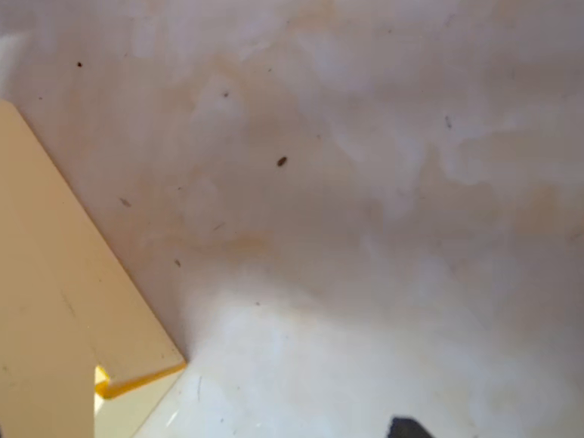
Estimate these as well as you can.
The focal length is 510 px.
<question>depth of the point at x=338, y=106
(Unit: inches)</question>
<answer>6.2in.</answer>
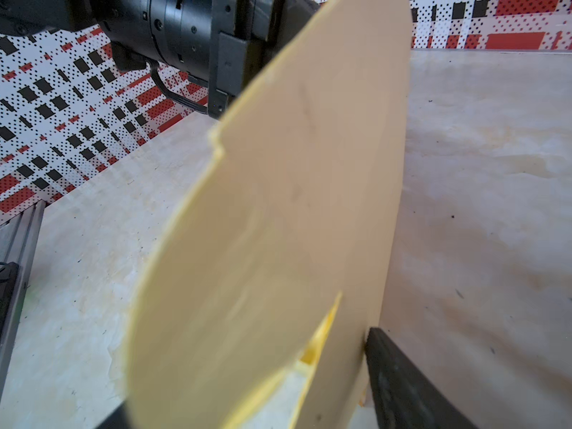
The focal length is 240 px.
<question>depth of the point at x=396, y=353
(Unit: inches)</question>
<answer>3.0in.</answer>
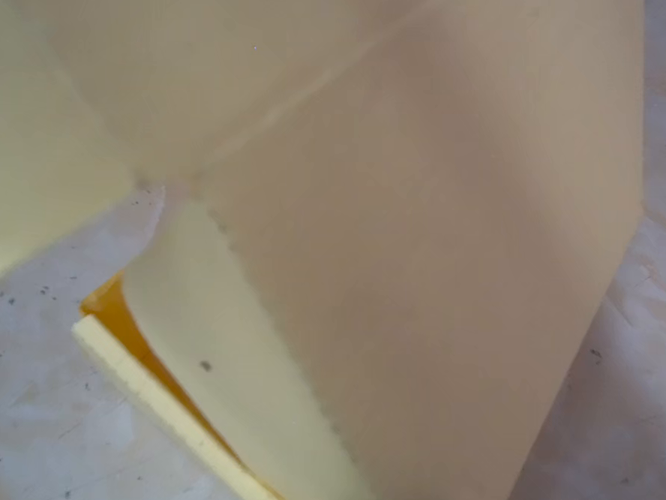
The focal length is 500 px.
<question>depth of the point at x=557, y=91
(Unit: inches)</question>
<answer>4.4in.</answer>
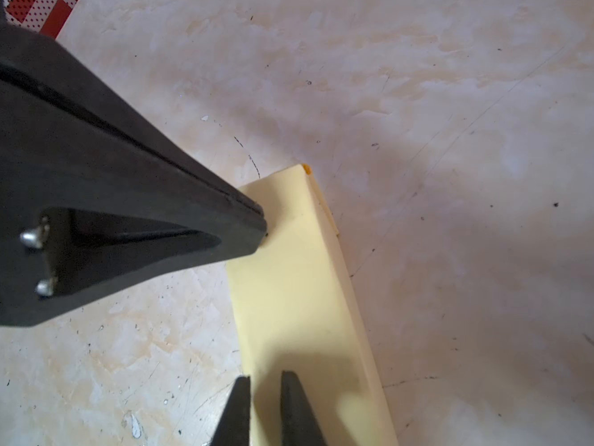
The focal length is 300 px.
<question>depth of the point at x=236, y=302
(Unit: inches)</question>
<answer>4.2in.</answer>
